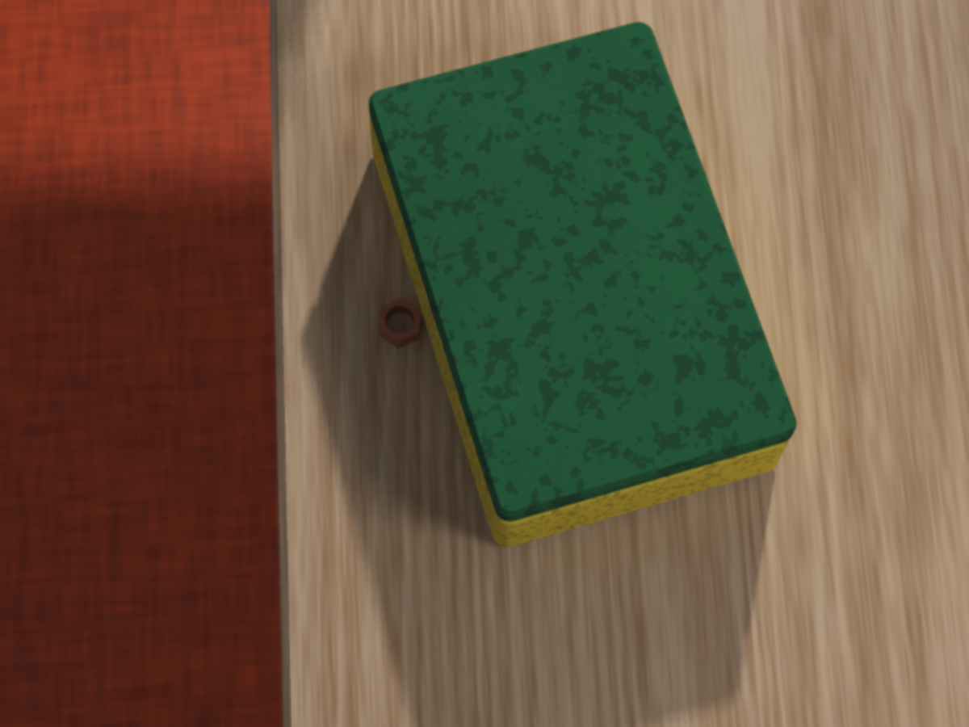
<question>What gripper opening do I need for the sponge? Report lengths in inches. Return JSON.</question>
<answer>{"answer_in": 2.8}</answer>
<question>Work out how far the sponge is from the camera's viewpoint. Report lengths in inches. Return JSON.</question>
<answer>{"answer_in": 18.4}</answer>
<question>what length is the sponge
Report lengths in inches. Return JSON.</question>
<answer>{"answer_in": 4.3}</answer>
